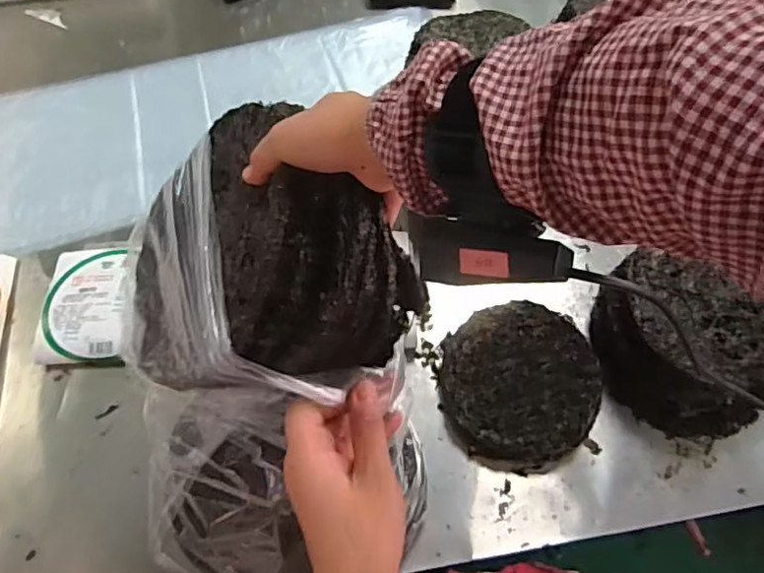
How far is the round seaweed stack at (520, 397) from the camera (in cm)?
77.9
